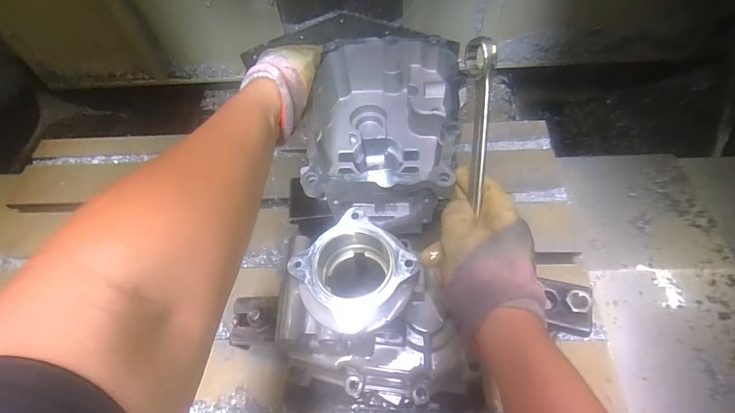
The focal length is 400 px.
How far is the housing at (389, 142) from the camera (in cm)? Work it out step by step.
Endpoints: (380, 38), (380, 217)
Physical span ≈ 22.8 cm
Apparent span = 217 - 38 = 179 px
Depth = focal length × physical span / apparent span = 400 × 22.8 / 179 = 50.9 cm
